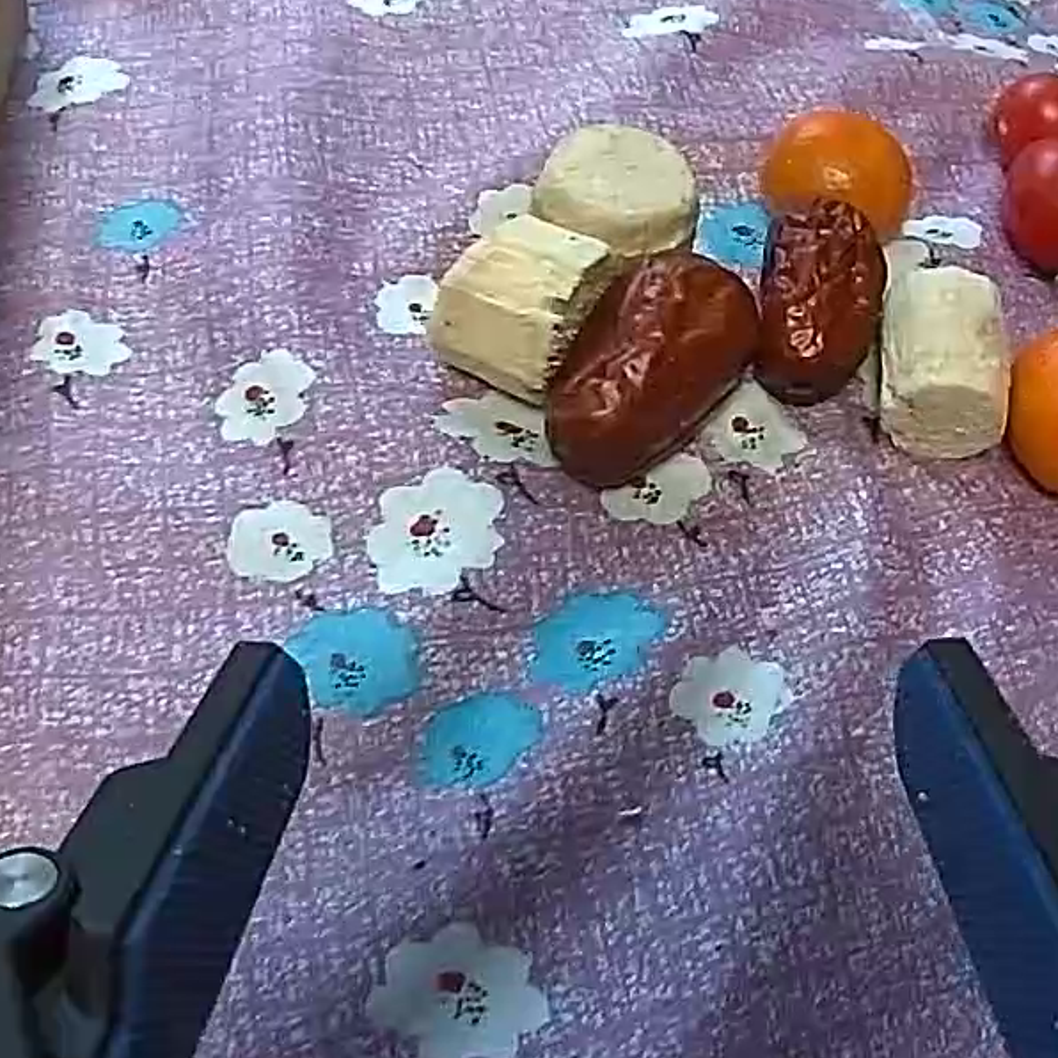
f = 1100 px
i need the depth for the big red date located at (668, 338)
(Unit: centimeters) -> about 19.4cm
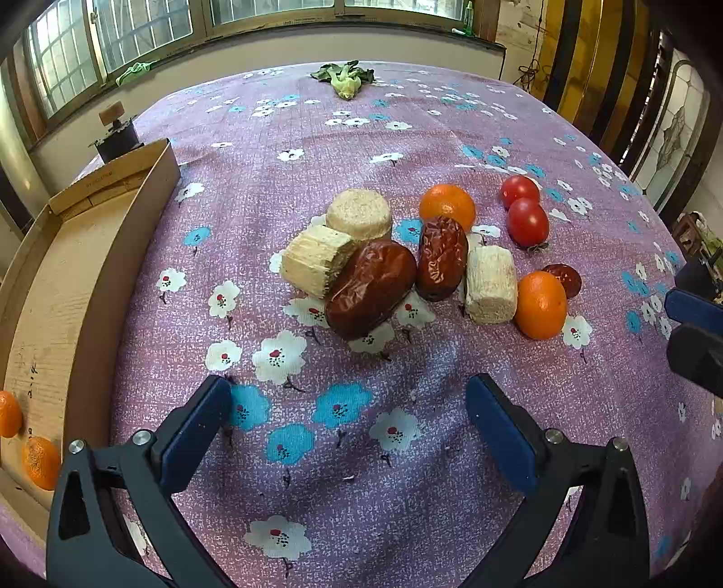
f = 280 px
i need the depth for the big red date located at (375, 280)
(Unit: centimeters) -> about 11.2cm
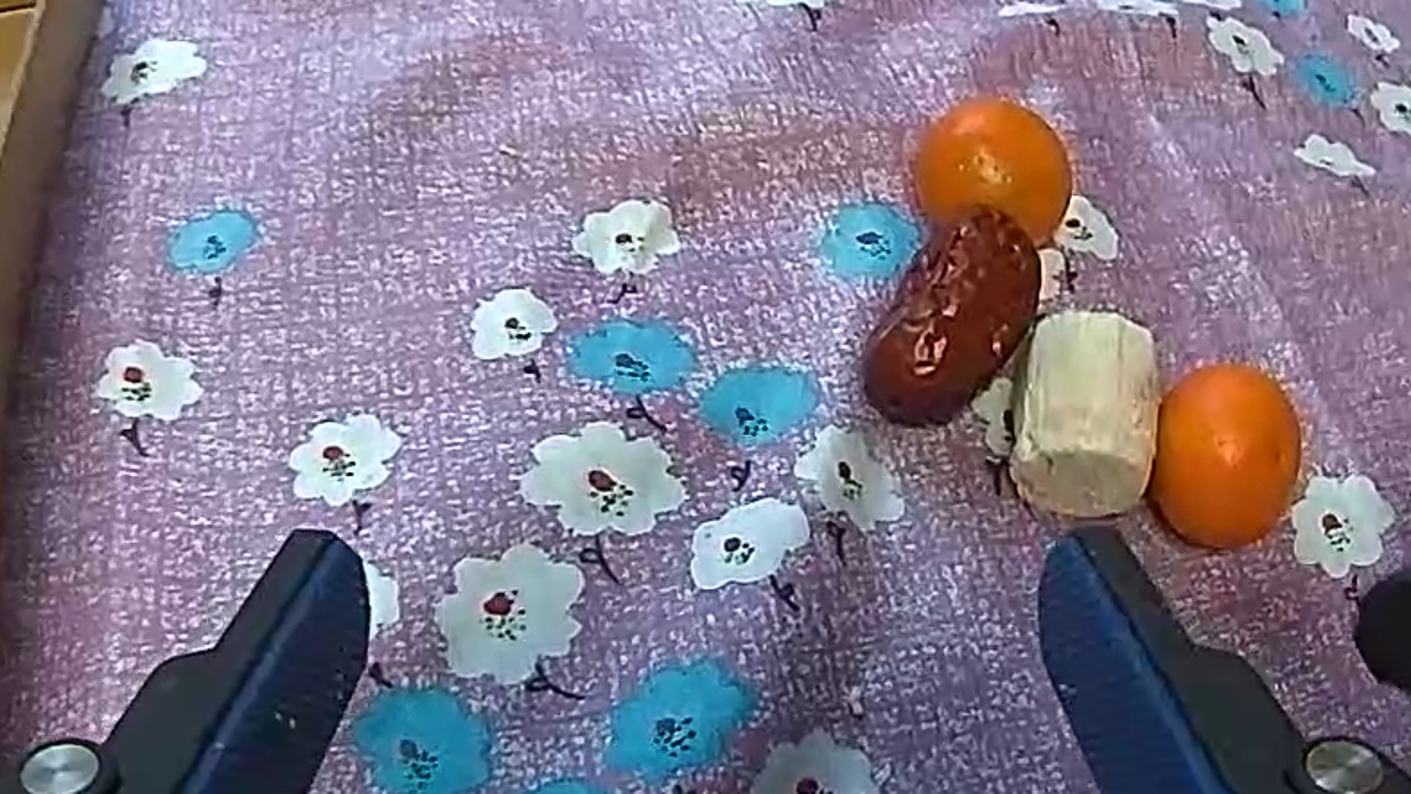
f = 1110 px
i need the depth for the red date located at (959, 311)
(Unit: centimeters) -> about 19.6cm
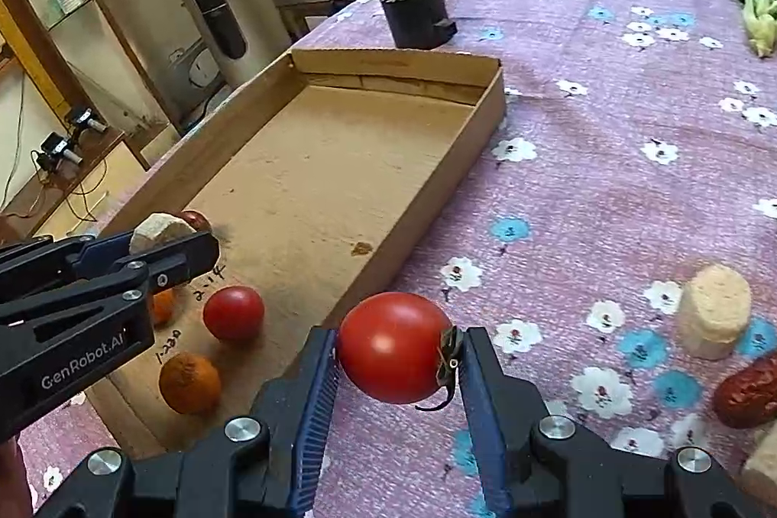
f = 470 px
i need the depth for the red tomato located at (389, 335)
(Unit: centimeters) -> about 11.0cm
